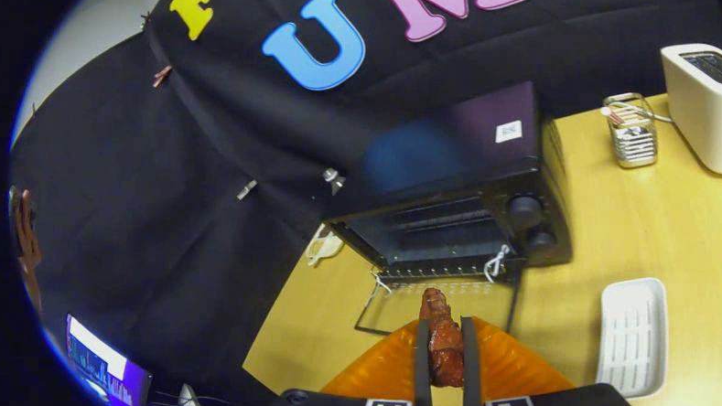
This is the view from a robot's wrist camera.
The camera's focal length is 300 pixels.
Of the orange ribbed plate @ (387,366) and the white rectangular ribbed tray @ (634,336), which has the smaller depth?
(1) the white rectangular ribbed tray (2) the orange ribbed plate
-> 2
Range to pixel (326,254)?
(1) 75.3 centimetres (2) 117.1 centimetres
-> 1
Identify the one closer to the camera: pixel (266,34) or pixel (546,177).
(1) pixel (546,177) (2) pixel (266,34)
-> 1
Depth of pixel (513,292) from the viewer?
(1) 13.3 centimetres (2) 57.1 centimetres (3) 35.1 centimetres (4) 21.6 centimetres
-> 3
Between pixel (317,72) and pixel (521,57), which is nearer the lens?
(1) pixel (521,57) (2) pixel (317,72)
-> 1
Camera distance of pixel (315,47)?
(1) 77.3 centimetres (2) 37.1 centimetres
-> 1
